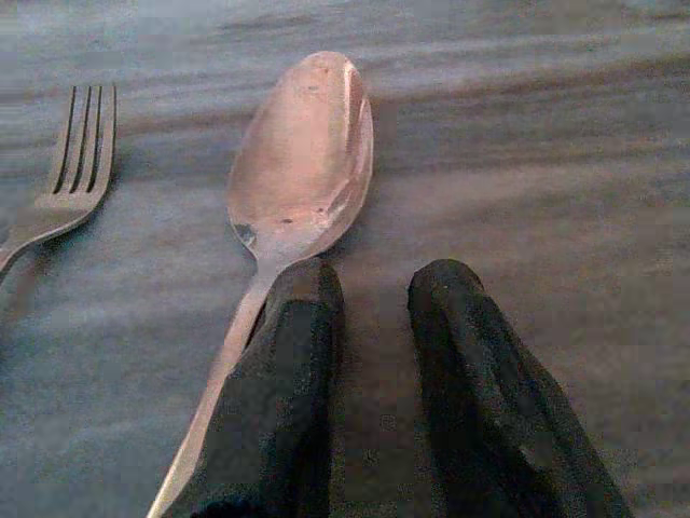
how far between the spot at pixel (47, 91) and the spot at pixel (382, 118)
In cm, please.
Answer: 13.0 cm
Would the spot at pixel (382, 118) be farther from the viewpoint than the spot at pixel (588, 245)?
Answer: Yep
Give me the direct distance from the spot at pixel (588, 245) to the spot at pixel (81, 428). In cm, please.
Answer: 12.4 cm
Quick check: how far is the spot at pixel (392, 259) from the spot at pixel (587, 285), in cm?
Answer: 4.7 cm
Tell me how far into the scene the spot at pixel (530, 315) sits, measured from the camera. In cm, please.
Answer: 10.0 cm
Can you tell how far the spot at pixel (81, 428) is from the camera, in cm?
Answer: 9.0 cm
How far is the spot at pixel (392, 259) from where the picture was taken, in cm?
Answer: 11.4 cm
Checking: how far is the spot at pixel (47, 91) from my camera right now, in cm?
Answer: 16.8 cm
